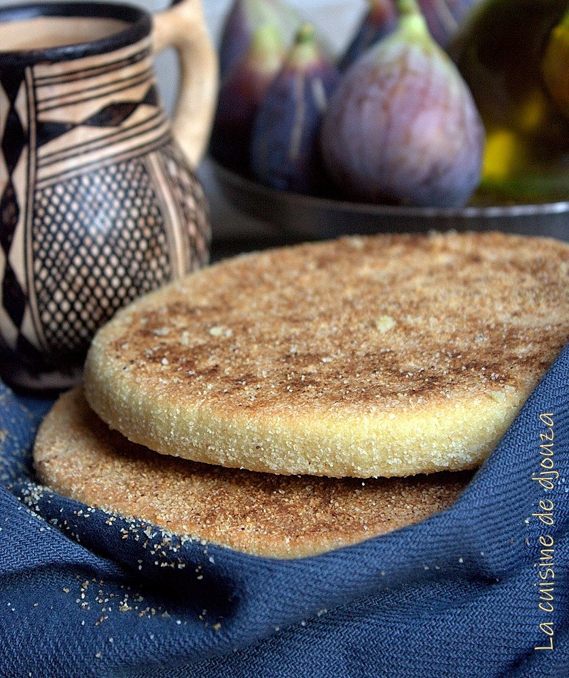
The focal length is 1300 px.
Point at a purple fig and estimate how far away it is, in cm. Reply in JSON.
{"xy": [294, 118], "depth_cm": 45.4}
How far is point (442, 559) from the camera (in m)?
0.290
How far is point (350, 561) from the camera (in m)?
0.286
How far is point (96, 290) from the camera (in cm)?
37.5
